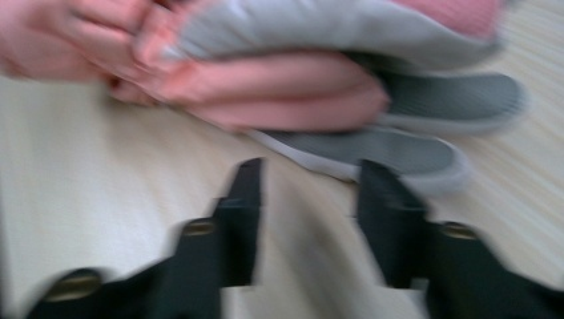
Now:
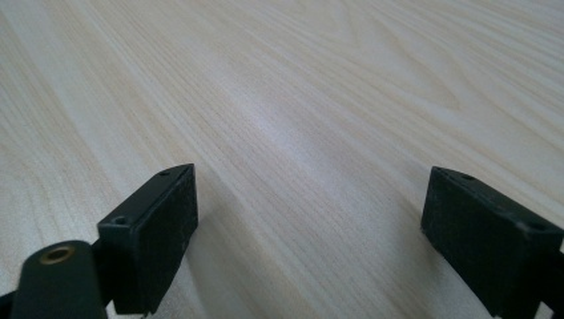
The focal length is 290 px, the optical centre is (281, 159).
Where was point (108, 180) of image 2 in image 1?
[234, 159]
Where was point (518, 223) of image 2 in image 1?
on the gripper
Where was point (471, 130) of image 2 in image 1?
[534, 145]
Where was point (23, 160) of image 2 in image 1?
[174, 140]
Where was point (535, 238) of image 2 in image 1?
on the gripper
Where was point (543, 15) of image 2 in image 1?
out of view
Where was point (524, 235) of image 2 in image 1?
on the gripper
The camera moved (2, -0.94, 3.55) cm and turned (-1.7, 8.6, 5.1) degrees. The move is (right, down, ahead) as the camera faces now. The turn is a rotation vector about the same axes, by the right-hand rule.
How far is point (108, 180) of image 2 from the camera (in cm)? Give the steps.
In image 1: (234, 159)
Lens distortion: small
Corrected for the turn = (234, 159) rotated by (1.7, -8.6, -5.1) degrees = (188, 157)
Parallax in x = 188 - 108 = 80 px
Pixels from centre = 188 - 281 = -93 px
Depth = (focal length · move right - pixels from centre · move ahead) / parallax = (290 · 2 - (-93) · 3.55) / 80 = (580 - (-330.15)) / 80 = 910.15 / 80 = 11.4 cm
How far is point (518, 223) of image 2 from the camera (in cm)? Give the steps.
In image 1: it moves with the camera, so can't triangulate
Depth ≈ 6.1 cm
